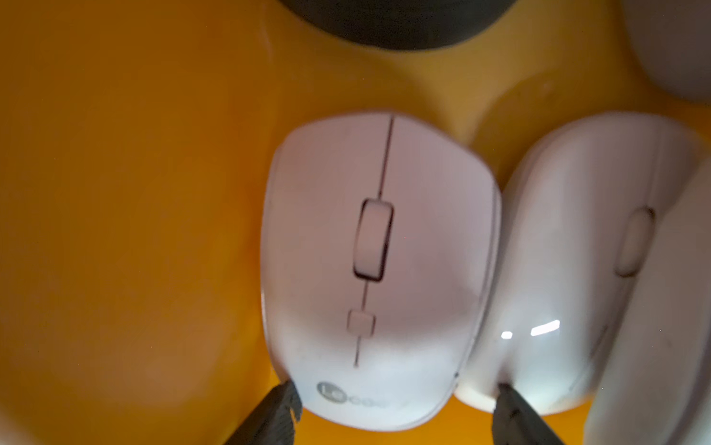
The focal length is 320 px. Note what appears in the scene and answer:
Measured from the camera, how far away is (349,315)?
7.9cm

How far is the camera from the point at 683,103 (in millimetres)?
70

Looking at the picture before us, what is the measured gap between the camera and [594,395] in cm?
8.4

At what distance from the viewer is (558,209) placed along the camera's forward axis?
72mm

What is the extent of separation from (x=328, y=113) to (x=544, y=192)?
5.6 cm

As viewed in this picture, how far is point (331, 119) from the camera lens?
0.241ft

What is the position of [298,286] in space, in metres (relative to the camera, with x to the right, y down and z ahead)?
(-0.013, 0.015, 0.081)

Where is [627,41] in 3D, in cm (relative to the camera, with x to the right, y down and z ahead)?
(6.2, -3.9, 6.7)

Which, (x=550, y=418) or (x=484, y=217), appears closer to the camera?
(x=484, y=217)

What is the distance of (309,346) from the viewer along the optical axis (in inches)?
3.33

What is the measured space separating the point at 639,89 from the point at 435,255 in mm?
63

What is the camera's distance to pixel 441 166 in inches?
2.72

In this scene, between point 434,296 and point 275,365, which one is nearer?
point 434,296

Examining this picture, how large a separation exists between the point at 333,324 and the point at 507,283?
45 mm

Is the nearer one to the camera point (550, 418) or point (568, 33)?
point (568, 33)

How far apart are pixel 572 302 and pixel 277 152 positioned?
0.083 metres

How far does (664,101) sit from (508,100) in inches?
1.52

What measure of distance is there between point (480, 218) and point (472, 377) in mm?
47

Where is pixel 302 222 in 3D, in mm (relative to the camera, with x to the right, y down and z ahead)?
(-12, 0, 78)

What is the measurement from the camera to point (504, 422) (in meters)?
0.082

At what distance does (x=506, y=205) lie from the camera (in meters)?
0.078
